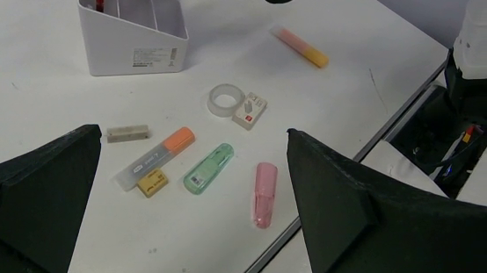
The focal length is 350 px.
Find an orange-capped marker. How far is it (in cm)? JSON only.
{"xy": [160, 155], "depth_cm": 44.3}
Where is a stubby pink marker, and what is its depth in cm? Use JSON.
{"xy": [264, 194], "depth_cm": 44.1}
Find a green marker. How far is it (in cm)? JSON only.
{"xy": [210, 168], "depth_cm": 44.7}
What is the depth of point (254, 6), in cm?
68.7
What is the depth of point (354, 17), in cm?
72.5
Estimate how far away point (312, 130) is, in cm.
52.9
